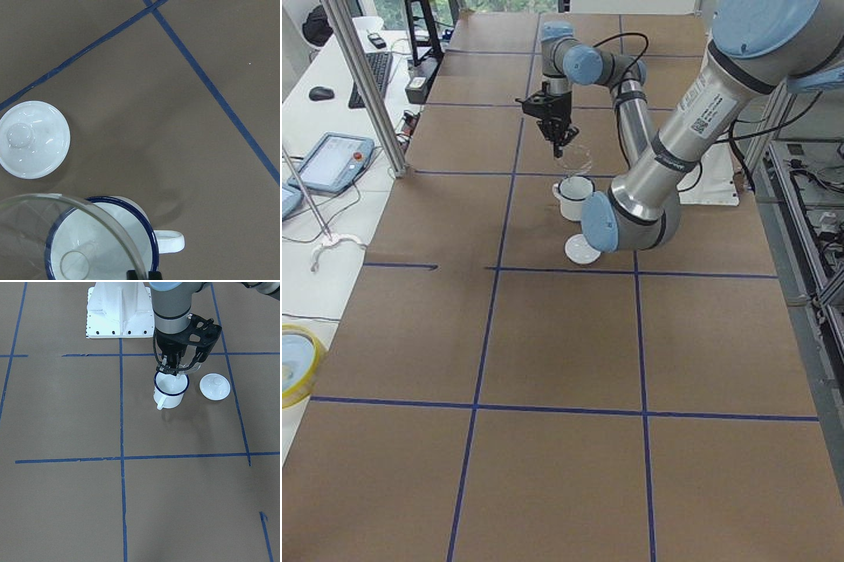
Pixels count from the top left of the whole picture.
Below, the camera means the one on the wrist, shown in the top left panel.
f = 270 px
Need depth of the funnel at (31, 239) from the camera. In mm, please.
About 206 millimetres.

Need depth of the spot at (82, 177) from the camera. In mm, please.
About 369 millimetres.

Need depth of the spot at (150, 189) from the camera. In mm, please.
About 361 millimetres.

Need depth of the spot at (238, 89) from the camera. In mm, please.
About 374 millimetres.

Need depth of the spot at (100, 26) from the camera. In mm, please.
About 397 millimetres.

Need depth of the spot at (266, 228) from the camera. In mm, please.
About 347 millimetres.

